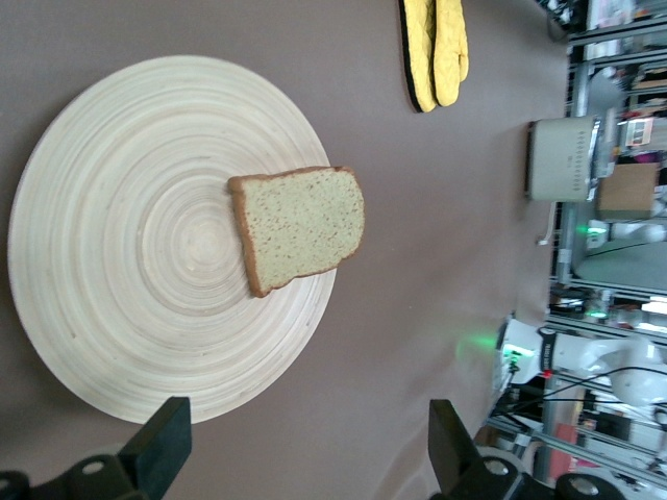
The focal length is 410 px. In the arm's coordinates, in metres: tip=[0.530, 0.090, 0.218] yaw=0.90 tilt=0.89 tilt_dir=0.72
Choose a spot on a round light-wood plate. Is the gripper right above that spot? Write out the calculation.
Round light-wood plate: at (138, 307)
Spot straight below the gripper: (105, 305)
Offset right in the picture ≈ 0.024 m
Offset up in the picture ≈ -0.010 m
Picture right, in the arm's axes = (cos(yaw), sin(yaw)) = (cos(0.90), sin(0.90)) = (0.622, 0.783)
Picture up, in the arm's axes = (-sin(yaw), cos(yaw)) = (-0.783, 0.622)
Move = offset right × picture right + offset up × picture up = 0.024 × (0.622, 0.783) + (-0.010) × (-0.783, 0.622) = (0.023, 0.013) m
Goal = tip + move = (0.530, 0.090) + (0.023, 0.013) = (0.553, 0.103) m
Distance to move = √(0.023² + 0.013²) = 0.026 m
Lined up (within 0.02 m)? 0.026 ≥ 0.02, so no
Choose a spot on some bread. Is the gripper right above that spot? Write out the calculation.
Bread: at (299, 218)
Spot straight below the gripper: (105, 305)
Offset right in the picture ≈ 0.181 m
Offset up in the picture ≈ 0.043 m
Picture right, in the arm's axes = (cos(yaw), sin(yaw)) = (cos(0.90), sin(0.90)) = (0.622, 0.783)
Picture up, in the arm's axes = (-sin(yaw), cos(yaw)) = (-0.783, 0.622)
Move = offset right × picture right + offset up × picture up = 0.181 × (0.622, 0.783) + 0.043 × (-0.783, 0.622) = (0.079, 0.168) m
Goal = tip + move = (0.530, 0.090) + (0.079, 0.168) = (0.609, 0.258) m
Distance to move = √(0.079² + 0.168²) = 0.186 m
Lined up (within 0.02 m)? 0.186 ≥ 0.02, so no
